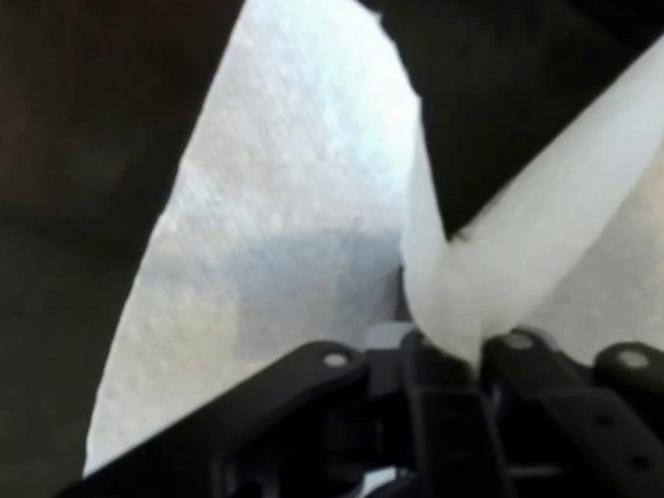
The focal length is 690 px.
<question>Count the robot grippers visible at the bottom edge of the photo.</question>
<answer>One.</answer>
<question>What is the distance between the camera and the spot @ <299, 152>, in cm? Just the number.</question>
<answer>15.1</answer>
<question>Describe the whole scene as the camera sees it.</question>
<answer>A black gripper at the bottom of the view is pinching a thin, white, sheet-like material that looks like paper or cloth. The material is bunched at the fingers, with one part spreading out to the left and a folded part rising to the upper right. The background is very dark and the picture is somewhat blurry.</answer>
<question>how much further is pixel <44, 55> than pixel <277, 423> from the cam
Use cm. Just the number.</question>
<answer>2.4</answer>
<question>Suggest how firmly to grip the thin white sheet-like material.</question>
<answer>Gently, to avoid tearing it.</answer>
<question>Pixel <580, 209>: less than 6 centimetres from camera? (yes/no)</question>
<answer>no</answer>
